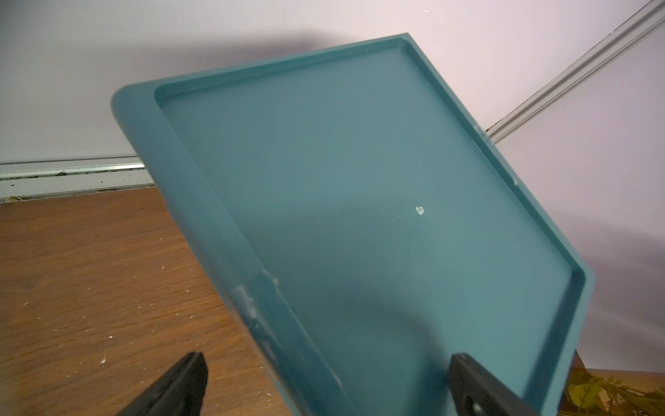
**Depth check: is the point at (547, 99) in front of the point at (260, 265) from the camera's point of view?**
no

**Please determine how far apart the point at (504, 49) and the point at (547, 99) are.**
about 21.4cm

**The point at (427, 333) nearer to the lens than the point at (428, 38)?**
yes

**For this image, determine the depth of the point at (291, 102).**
about 11.7cm

